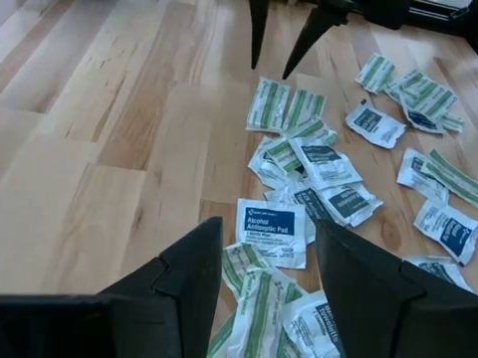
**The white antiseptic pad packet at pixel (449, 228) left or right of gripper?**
right

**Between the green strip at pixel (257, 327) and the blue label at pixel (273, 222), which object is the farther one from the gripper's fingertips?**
blue label

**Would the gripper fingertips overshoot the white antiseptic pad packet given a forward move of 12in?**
Yes

